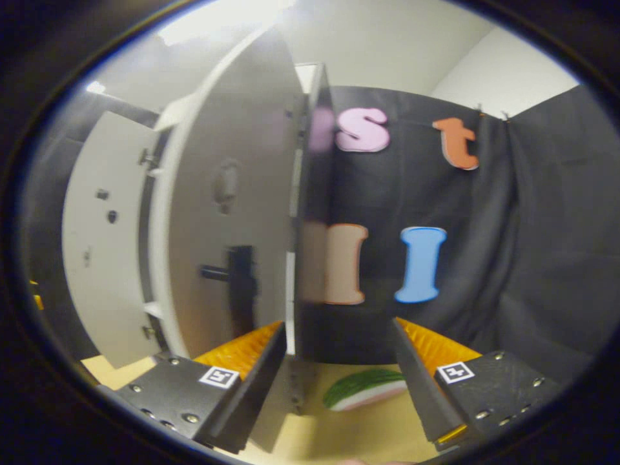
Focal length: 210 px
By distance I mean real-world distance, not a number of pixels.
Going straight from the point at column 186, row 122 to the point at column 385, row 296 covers 74.9 cm.
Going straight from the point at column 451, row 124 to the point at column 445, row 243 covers 58.7 cm.
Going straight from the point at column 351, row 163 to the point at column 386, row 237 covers 31.3 cm.
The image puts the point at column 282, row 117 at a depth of 26.7 cm.
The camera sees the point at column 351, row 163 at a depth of 67.2 cm.
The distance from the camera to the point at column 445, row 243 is 62.4 cm.
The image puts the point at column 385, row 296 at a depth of 66.9 cm.
